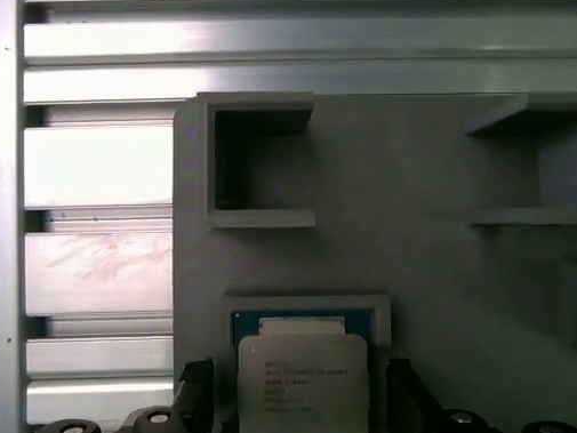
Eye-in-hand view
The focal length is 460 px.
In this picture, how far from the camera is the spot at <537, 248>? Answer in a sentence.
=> The camera's distance to the spot at <537, 248> comes out to 6.7 inches.
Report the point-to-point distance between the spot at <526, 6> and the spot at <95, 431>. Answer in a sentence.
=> The Euclidean distance from the spot at <526, 6> to the spot at <95, 431> measures 8.1 inches.
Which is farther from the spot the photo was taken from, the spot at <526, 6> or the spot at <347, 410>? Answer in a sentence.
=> Of the spot at <526, 6> and the spot at <347, 410>, the one farther from the camera is the spot at <526, 6>.
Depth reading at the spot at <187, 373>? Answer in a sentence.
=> The spot at <187, 373> appears at a camera distance of 5.5 inches.
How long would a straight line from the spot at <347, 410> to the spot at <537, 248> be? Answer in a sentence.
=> The 3D distance between the spot at <347, 410> and the spot at <537, 248> comes to 3.6 inches.
